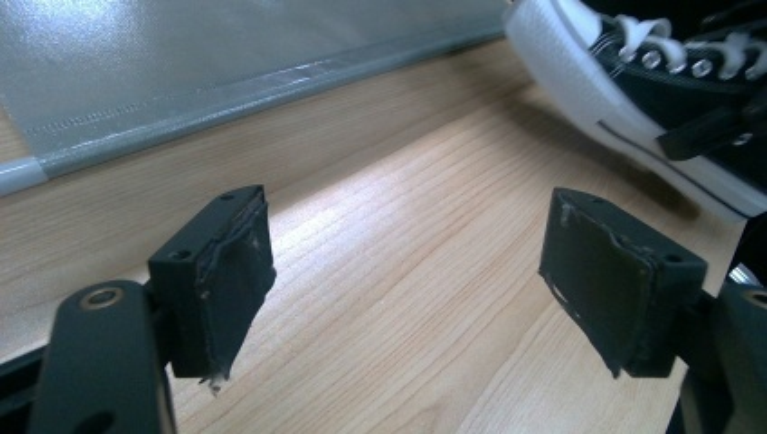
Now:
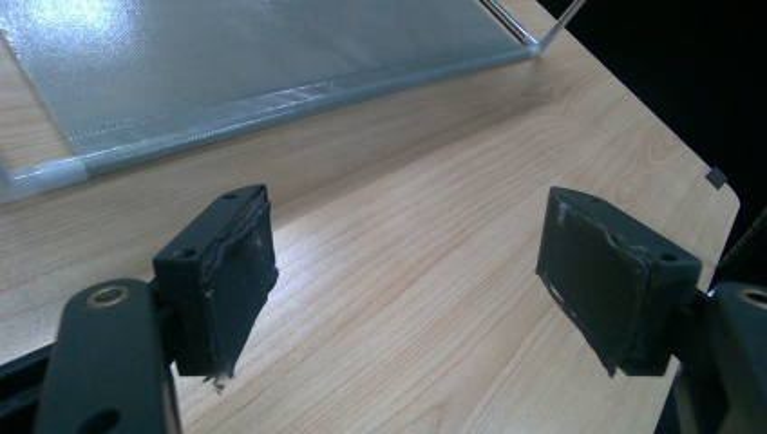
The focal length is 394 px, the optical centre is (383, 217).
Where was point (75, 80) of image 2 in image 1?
[33, 73]
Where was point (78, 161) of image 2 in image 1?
[35, 162]
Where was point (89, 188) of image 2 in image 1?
[51, 190]
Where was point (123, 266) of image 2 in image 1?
[89, 272]
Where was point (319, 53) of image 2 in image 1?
[302, 33]
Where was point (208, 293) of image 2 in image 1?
on the gripper
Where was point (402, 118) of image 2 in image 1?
[393, 99]
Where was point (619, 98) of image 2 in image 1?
hidden
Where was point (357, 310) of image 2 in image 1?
[343, 308]
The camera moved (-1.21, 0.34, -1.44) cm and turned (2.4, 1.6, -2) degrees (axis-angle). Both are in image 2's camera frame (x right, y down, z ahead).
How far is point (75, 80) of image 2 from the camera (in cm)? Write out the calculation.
In image 1: (33, 73)
Lens distortion: small
Corrected for the turn = (33, 73) rotated by (-2.4, -1.6, 2) degrees = (23, 76)
Disparity in x = 23 − 75 = -52 px
Pixels from centre = 23 − 383 = -360 px
Depth = (focal length × move right − pixels from centre × move ahead) / disparity = (394 × (-1.21) − (-360) × (-1.44)) / (-52) = (-476.74 − 518.4) / (-52) = -995.14 / (-52) = 19.1 cm
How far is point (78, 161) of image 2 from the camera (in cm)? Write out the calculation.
In image 1: (35, 162)
Lens distortion: small
Corrected for the turn = (35, 162) rotated by (-2.4, -1.6, 2) degrees = (19, 165)
Disparity in x = 19 − 78 = -59 px
Pixels from centre = 19 − 383 = -364 px
Depth = (focal length × move right − pixels from centre × move ahead) / disparity = (394 × (-1.21) − (-364) × (-1.44)) / (-59) = (-476.74 − 524.16) / (-59) = -1000.9 / (-59) = 17.0 cm
